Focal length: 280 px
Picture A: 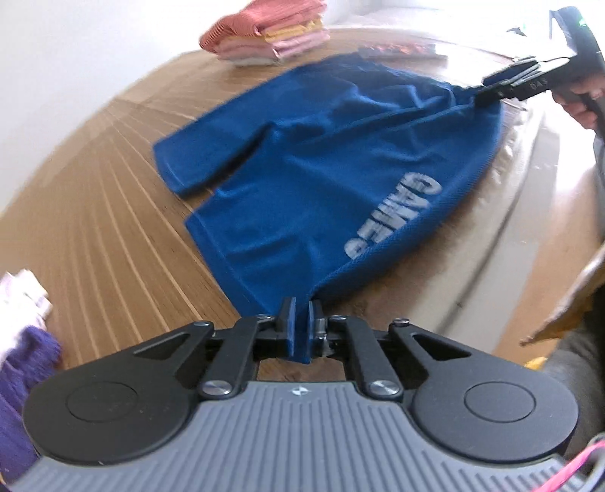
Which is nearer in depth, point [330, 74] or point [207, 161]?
point [207, 161]
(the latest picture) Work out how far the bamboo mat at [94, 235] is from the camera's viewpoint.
about 12.5 in
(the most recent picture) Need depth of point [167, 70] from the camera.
about 40.6 in
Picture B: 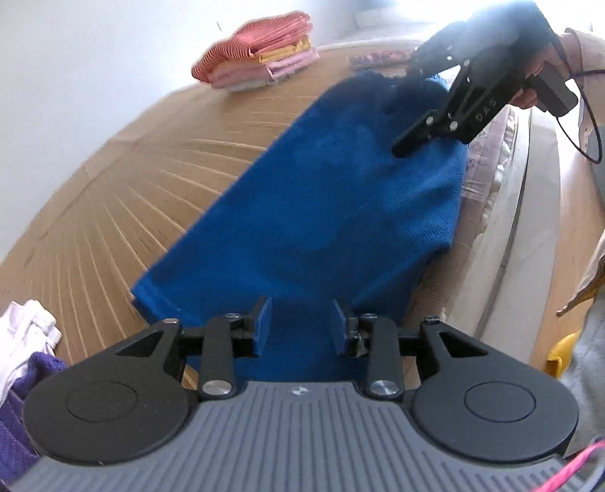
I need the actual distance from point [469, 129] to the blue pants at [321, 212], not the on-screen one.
about 5.2 in
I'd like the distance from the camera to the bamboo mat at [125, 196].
about 16.9 in
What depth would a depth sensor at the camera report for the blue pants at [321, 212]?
about 8.8 in
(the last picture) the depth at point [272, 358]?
about 5.9 in
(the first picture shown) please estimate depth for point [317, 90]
about 14.4 in
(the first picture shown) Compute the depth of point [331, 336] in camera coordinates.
about 4.0 in
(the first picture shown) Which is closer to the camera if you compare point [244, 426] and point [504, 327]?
point [244, 426]
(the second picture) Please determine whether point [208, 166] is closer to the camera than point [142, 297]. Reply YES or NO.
NO
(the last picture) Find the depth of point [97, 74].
about 45.2 in
